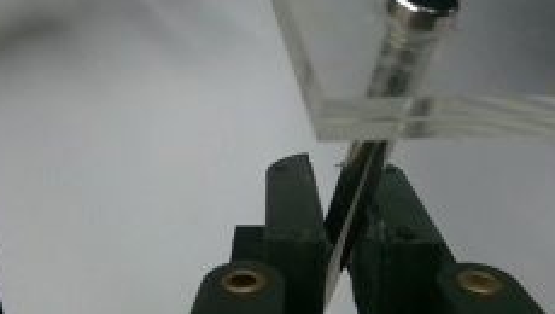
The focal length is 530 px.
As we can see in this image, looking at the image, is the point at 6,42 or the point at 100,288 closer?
the point at 100,288

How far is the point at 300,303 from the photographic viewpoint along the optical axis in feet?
0.24

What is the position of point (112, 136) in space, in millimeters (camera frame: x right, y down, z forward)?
(-71, -9, 227)

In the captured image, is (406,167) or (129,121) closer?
(406,167)

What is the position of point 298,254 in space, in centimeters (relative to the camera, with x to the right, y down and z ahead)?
(0.3, 1.4, 7.3)

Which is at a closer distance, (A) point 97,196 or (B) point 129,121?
(A) point 97,196

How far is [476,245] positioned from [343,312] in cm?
4.6

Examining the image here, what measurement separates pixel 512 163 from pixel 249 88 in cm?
11.1

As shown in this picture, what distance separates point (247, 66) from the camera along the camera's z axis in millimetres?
240

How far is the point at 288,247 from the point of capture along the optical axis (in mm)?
73

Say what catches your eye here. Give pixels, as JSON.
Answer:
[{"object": "thin post", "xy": [365, 165]}, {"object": "capped screw", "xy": [423, 1]}]

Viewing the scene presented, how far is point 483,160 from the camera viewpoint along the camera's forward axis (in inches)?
7.00

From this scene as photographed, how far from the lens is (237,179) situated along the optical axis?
0.20 m

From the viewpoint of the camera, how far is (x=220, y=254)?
17.4cm

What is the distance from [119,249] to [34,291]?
0.03 metres

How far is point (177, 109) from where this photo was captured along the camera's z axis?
9.02 inches

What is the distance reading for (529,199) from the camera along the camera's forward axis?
0.539 feet

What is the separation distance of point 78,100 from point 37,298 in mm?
104
